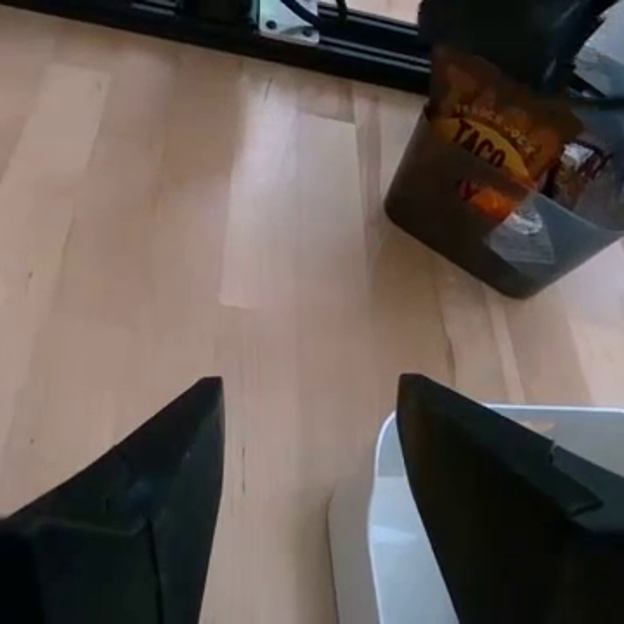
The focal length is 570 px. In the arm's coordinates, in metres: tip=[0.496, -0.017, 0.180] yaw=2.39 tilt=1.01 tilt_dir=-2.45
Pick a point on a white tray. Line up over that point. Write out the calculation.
White tray: at (396, 553)
Where the gripper would land: (196, 587)
Error right in the picture ≈ 0.094 m
Error up in the picture ≈ 0.018 m
Picture right, in the arm's axes = (cos(yaw), sin(yaw)) = (cos(2.39), sin(2.39)) = (-0.731, 0.683)
Picture up, in the arm's axes = (-sin(yaw), cos(yaw)) = (-0.683, -0.731)
Move = error right × picture right + error up × picture up = 0.094 × (-0.731, 0.683) + 0.018 × (-0.683, -0.731) = (-0.081, 0.051) m
New position = tip + move = (0.496, -0.017) + (-0.081, 0.051) = (0.415, 0.034) m
Distance to move = √((-0.081)² + 0.051²) = 0.096 m
Lined up to begin with (within 0.02 m)? 0.096 ≥ 0.02, so no
